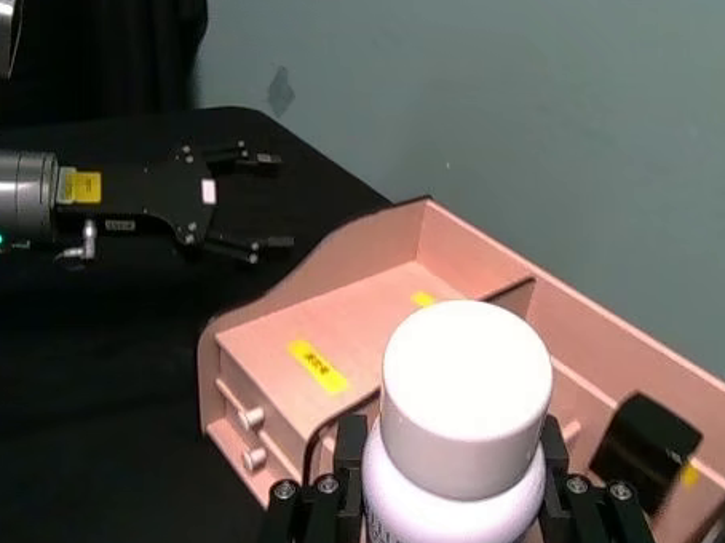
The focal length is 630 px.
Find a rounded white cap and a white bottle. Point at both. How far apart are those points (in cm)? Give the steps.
Rounded white cap: pixel (467, 366), depth ≈ 12.5 cm
White bottle: pixel (452, 457), depth ≈ 11.6 cm
Difference across the image ≈ 1.6 cm
Depth difference = 12.5 - 11.6 = 0.9 cm
Straight-line distance = sqrt(difference across the image^2 + depth difference^2) = sqrt(1.6^2 + 0.9^2) = 1.8 cm
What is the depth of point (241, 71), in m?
0.977
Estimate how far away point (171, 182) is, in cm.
42.6
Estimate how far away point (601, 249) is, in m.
0.566
